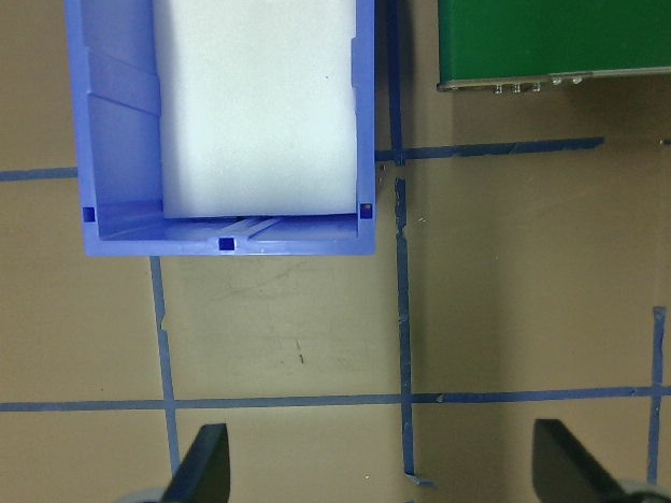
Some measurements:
1. Tell me by how much the spot at [298, 139] is farther from the camera than the spot at [88, 149]. I need it in m.
0.094
2. distance camera the blue bin at pixel [111, 125]
I need it in m.
0.365
3. Please tell me the depth of the spot at [170, 276] as seen from the camera. I need it in m.
0.497
4. What is the distance between the camera and the spot at [188, 287], in m?
0.498
5. distance the spot at [188, 287] and the blue bin at pixel [111, 125]
I need it in m.
0.185
